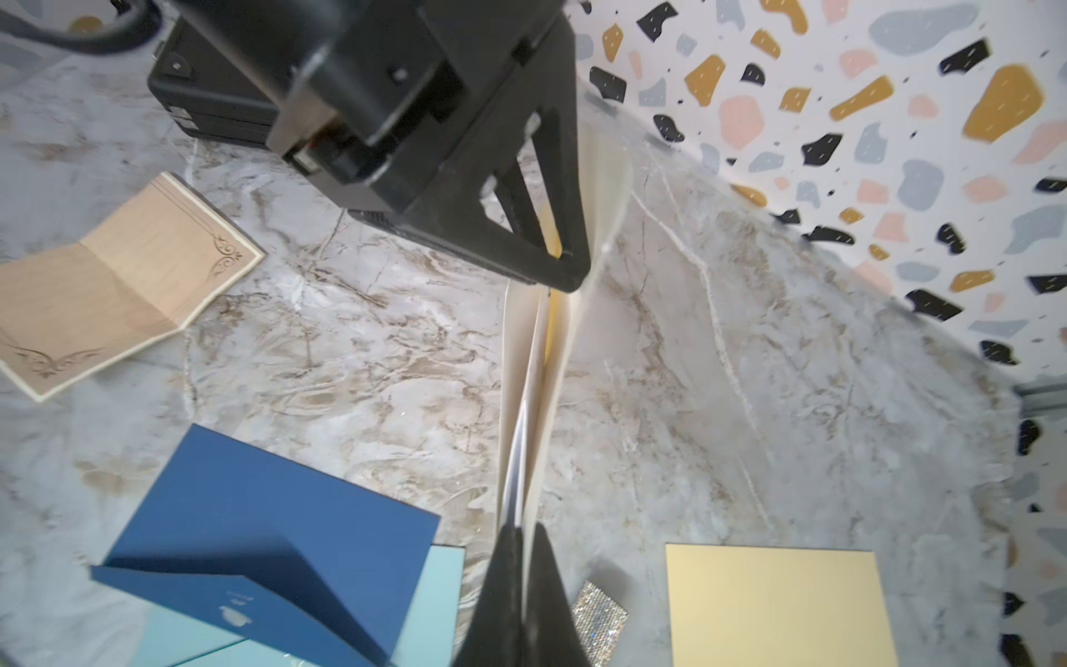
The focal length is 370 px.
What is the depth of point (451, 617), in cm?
29.8
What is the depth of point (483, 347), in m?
0.371
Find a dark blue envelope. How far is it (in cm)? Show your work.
Location: (253, 543)
Opposite edges: (142, 502), (410, 603)
Apparent span = √((410 − 142)² + (603 − 502)²) = 286 px
Actual span ≈ 22.0 cm
Distance from the camera = focal length × actual span / apparent span = 370 × 22.0 / 286 = 28.5 cm
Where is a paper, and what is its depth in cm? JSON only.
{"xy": [783, 607], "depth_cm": 33.8}
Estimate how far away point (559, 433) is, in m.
0.357
